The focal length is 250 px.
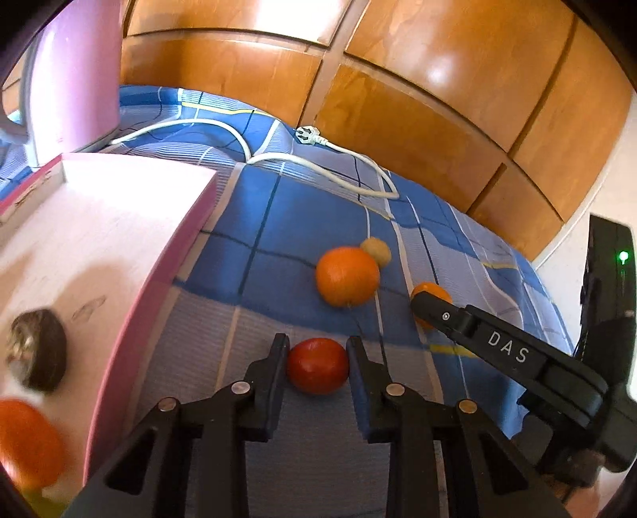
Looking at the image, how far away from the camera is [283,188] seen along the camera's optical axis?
20.7cm

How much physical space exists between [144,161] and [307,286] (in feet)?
0.519

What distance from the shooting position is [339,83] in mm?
285

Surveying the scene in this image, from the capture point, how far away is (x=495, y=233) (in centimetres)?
48.4

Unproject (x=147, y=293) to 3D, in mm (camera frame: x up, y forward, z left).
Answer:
(-7, 86, 72)

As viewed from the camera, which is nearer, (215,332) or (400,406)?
(400,406)

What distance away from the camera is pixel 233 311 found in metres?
0.129

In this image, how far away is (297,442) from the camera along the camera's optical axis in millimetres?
95

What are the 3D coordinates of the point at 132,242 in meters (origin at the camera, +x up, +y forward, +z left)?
(0.022, 0.122, 0.117)

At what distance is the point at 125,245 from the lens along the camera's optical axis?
0.119 m

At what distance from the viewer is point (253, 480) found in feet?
0.247

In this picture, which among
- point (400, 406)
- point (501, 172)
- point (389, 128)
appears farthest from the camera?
point (501, 172)

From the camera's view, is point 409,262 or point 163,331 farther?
point 409,262

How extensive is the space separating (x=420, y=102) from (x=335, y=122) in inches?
5.86

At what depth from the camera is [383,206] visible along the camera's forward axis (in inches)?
11.07

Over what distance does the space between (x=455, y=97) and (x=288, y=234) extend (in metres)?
0.382

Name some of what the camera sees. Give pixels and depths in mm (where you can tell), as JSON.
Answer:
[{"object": "blurred orange fruit", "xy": [28, 442]}, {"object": "pale yellowish fruit", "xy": [377, 250], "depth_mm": 190}, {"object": "bedspread", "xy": [303, 223], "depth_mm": 196}, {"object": "dark fruit", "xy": [36, 355]}, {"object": "pink box", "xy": [100, 247]}]

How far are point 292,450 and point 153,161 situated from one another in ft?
0.671
